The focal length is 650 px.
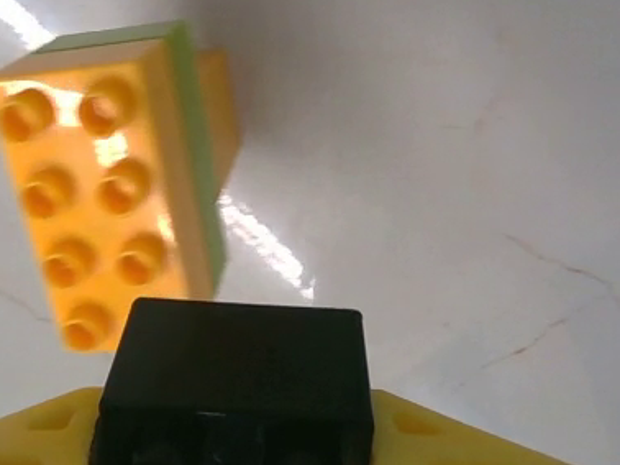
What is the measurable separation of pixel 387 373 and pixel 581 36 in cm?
12.6

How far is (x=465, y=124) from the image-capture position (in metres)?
0.191

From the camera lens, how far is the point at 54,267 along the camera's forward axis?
129mm

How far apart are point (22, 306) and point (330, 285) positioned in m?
0.116

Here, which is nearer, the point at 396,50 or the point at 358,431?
the point at 358,431

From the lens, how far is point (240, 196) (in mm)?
206

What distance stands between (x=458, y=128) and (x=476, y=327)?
0.232 feet

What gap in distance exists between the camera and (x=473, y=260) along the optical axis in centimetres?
21.3

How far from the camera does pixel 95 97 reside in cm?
11.3

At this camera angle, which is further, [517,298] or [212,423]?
[517,298]

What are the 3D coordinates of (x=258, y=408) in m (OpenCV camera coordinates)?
(-0.006, 0.021, 0.077)

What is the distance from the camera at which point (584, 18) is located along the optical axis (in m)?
0.175

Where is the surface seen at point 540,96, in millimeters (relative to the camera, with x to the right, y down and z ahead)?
(63, -38, 186)

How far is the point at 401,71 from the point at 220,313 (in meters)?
0.116

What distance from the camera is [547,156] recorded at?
0.195 meters

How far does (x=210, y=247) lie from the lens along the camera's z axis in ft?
0.496

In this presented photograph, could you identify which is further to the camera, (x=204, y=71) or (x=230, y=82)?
(x=230, y=82)
